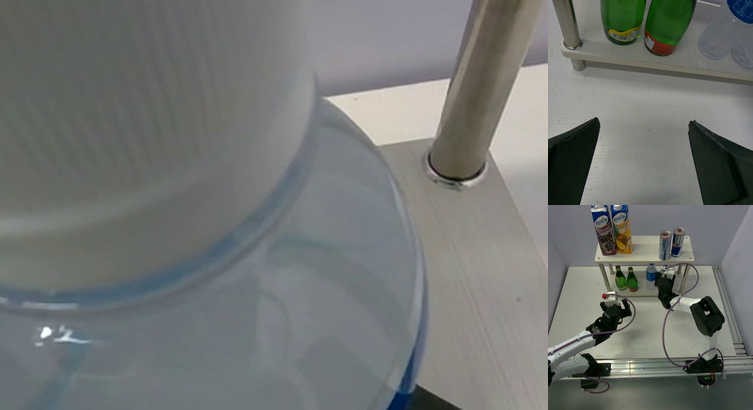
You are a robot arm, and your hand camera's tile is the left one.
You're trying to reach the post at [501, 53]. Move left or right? right
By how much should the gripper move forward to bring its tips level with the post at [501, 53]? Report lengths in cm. roughly 11.6 cm
